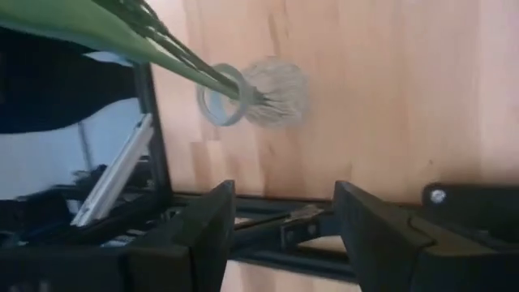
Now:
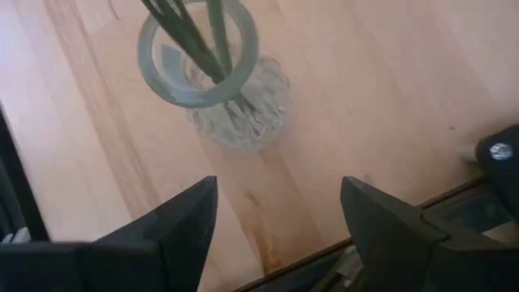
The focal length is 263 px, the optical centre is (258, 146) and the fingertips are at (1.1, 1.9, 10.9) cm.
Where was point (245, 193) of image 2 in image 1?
[268, 146]
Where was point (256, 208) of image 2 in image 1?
[272, 156]
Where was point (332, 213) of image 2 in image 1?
[318, 180]
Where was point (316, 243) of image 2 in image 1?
[301, 192]
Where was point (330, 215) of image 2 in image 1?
[316, 181]
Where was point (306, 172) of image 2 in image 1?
[310, 148]
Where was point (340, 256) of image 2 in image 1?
[304, 206]
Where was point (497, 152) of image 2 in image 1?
[434, 196]
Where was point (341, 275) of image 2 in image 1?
[290, 216]
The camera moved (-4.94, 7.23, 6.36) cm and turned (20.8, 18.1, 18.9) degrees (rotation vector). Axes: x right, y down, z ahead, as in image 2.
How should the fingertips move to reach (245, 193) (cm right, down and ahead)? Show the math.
Match in image 1: (268, 146)
Lens distortion: small
With the camera's turn undone = (268, 146) rotated by (-20.8, -18.1, -18.9) degrees = (198, 258)
Parallax in y = 258 - 193 = 65 px
Pixels from centre = 258 - 146 = 112 px
Depth = (focal length * move down - pixels from centre * move ahead) / parallax = (263 * 7.23 - 112 * 6.36) / 65 = (1901.49 - 712.32) / 65 = 1189.17 / 65 = 18.3 cm
Right of the camera = (x - centre x) * depth / focal length = (245 - 258) * 18.3 / 263 = -0.9 cm
Down from the camera = (y - centre y) * depth / focal length = (193 - 146) * 18.3 / 263 = 3.3 cm
From the fingertips = (right, down, depth) - fingertips = (-0.9, 3.3, 18.3) - (1.1, 1.9, 10.9) = (-2.0, 1.4, 7.4) cm
Between the fingers? no
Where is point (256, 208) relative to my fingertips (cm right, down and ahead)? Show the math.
Match in image 1: (272, 156)
Lens distortion: small
With the camera's turn undone = (272, 156) rotated by (-20.8, -18.1, -18.9) degrees = (206, 267)
Parallax in y = 267 - 208 = 59 px
Pixels from centre = 267 - 146 = 121 px
Depth = (focal length * move down - pixels from centre * move ahead) / parallax = (263 * 7.23 - 121 * 6.36) / 59 = (1901.49 - 769.56) / 59 = 1131.93 / 59 = 19.2 cm
Right of the camera = (x - centre x) * depth / focal length = (256 - 258) * 19.2 / 263 = -0.1 cm
Down from the camera = (y - centre y) * depth / focal length = (208 - 146) * 19.2 / 263 = 4.5 cm
From the fingertips = (right, down, depth) - fingertips = (-0.1, 4.5, 19.2) - (1.1, 1.9, 10.9) = (-1.2, 2.6, 8.3) cm
Between the fingers? no
